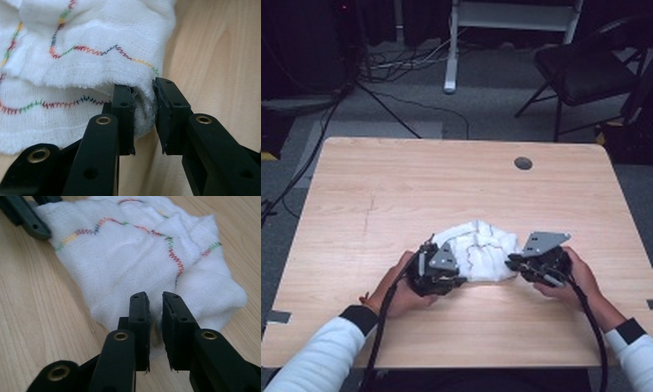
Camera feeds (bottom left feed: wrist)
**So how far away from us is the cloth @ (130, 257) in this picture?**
The estimated depth of the cloth @ (130, 257) from the camera is 12.0 cm.

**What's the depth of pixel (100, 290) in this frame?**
Along the camera's viewing axis, pixel (100, 290) is 11.0 cm out.

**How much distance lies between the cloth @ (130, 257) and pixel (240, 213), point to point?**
The Euclidean distance from the cloth @ (130, 257) to pixel (240, 213) measures 19.2 cm.

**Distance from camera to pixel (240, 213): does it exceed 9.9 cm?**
Yes.

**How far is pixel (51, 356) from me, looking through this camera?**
Pixel (51, 356) lies at roughly 12.5 cm from the camera.

